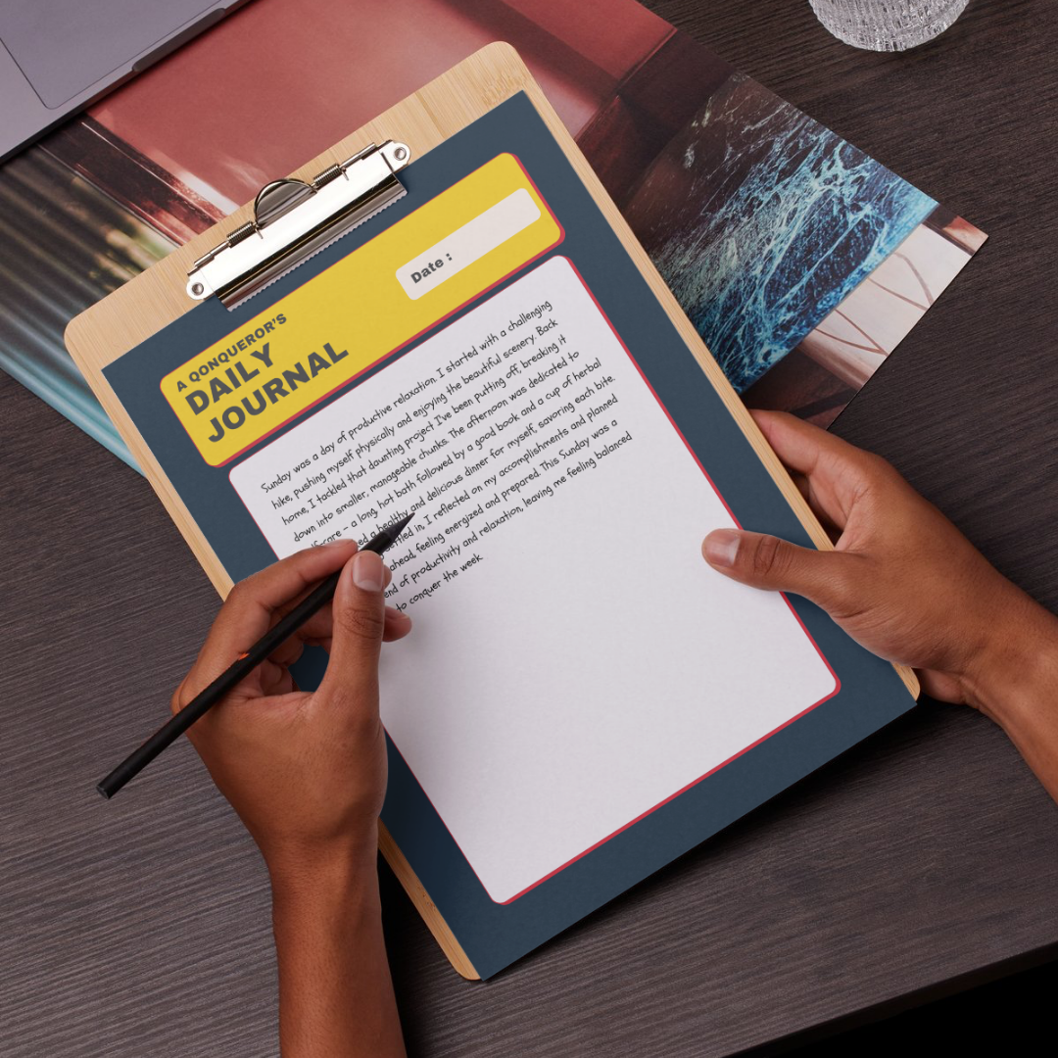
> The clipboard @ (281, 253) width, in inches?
Looks like 8.8 in.
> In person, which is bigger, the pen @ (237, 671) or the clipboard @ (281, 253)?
It'd be the clipboard.
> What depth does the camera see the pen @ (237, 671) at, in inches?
Estimated at 22.9 in.
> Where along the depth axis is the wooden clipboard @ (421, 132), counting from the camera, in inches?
The camera is 24.0 in from the wooden clipboard @ (421, 132).
